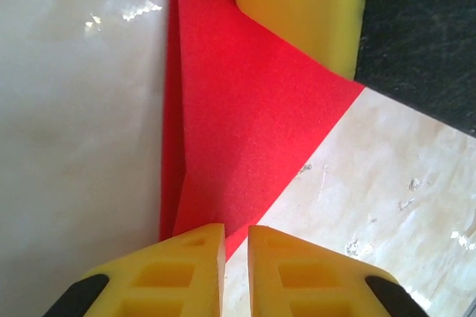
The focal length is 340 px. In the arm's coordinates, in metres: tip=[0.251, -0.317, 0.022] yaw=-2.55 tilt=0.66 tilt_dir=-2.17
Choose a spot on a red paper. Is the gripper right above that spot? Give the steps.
Red paper: at (261, 104)
Going straight down, the gripper lands at: (227, 233)
Gap right in the image ≈ 0.011 m
Gap up in the image ≈ 0.037 m
Image right, in the arm's axes = (cos(yaw), sin(yaw)) = (cos(-2.55), sin(-2.55)) = (-0.830, -0.558)
Image up, in the arm's axes = (-sin(yaw), cos(yaw)) = (0.558, -0.830)
Move = gap right · image right + gap up · image up = 0.011 · (-0.830, -0.558) + 0.037 · (0.558, -0.830) = (0.012, -0.037) m
New position = tip + move = (0.251, -0.317) + (0.012, -0.037) = (0.263, -0.354) m
Length of the move = √(0.012² + (-0.037)²) = 0.039 m
Lined up (within 0.02 m)? 0.039 ≥ 0.02, so no
